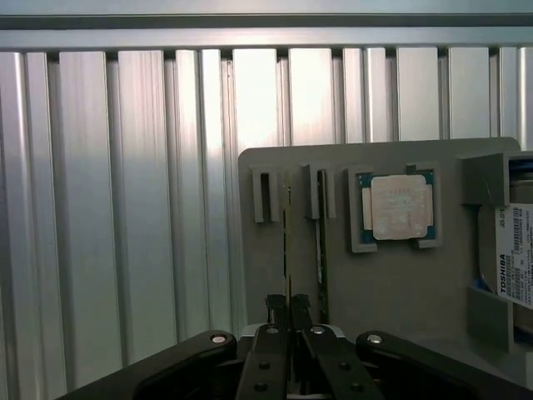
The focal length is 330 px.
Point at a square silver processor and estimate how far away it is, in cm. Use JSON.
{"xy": [396, 200], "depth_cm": 21.9}
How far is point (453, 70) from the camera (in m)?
0.241
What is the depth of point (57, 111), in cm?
22.9
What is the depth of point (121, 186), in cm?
23.0
